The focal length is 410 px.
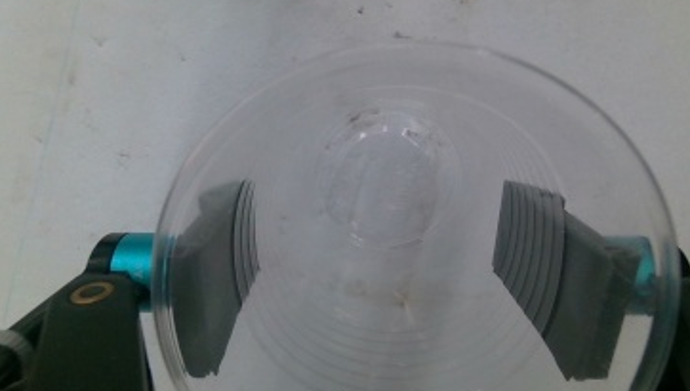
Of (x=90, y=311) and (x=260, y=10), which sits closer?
(x=90, y=311)

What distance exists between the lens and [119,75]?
167 millimetres

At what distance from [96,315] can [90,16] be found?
15.6cm

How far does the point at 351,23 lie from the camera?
0.160 metres

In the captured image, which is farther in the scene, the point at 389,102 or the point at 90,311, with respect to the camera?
the point at 389,102

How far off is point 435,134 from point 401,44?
36mm

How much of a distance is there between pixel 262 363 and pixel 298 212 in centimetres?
5.4

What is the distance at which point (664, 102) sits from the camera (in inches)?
5.90

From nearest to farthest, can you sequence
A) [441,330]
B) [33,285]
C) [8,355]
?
[8,355], [441,330], [33,285]

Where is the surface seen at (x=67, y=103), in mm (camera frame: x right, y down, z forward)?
(-115, -38, 168)

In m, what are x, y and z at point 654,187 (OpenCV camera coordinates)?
(0.105, -0.003, 0.141)

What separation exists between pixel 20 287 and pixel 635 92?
0.251 meters

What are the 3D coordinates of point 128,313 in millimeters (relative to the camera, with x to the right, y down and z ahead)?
(-35, 19, 65)

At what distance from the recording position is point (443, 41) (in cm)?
15.4

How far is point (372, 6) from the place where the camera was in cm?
16.0

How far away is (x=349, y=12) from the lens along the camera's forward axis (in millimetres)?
161

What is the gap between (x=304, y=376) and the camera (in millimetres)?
142

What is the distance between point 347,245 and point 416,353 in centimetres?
4.5

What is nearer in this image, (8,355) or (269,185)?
(8,355)

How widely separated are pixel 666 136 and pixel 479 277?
0.278 ft

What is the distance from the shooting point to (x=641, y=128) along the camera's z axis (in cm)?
14.9

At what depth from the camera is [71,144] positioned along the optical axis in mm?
167

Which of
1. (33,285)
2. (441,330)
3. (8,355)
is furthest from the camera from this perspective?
(33,285)
